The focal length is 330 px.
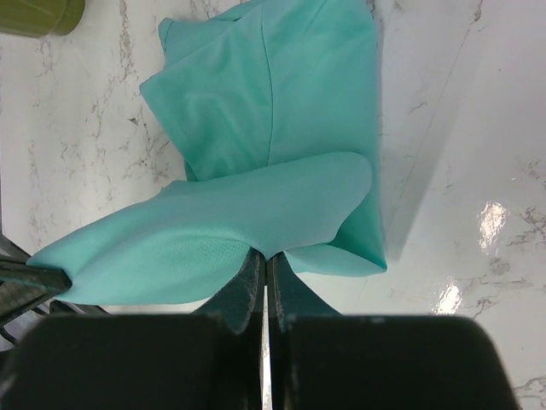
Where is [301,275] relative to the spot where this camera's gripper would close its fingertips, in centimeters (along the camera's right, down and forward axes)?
(3.1, 4.5, 16.8)

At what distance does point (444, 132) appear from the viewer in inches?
9.38

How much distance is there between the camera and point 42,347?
32 mm

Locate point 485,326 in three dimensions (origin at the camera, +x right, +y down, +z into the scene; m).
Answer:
(0.163, 0.092, 0.251)

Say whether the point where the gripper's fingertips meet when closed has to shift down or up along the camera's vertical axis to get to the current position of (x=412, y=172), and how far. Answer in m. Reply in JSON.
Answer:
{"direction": "up", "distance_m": 0.046}

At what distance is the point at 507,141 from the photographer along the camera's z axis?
0.222 meters

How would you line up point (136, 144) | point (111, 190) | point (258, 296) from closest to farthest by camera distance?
point (258, 296)
point (136, 144)
point (111, 190)

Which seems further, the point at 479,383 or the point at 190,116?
the point at 190,116

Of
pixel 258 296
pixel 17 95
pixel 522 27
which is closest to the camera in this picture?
pixel 258 296

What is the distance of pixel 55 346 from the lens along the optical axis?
1.27 inches

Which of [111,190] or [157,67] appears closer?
[157,67]

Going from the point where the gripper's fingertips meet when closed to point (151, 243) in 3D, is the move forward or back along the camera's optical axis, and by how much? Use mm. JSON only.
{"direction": "forward", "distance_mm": 41}

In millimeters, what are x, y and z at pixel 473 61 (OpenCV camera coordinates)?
(136, -97, 222)

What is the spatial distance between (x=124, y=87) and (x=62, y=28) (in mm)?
108

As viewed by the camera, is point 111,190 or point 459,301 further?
point 111,190

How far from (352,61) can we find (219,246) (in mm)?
179

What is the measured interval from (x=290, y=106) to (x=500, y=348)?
9.79 inches

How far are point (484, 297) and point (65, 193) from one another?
0.509 metres

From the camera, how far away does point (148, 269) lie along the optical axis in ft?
0.656

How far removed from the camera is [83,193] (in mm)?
449

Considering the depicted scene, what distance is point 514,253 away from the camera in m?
0.233

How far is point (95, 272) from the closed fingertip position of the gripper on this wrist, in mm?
128

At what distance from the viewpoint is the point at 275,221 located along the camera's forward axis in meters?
0.148

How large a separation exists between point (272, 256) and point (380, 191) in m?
0.168

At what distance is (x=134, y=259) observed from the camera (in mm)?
200

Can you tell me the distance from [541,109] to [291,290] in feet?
0.727

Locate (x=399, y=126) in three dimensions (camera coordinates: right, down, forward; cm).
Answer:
(9.7, -6.0, 25.1)
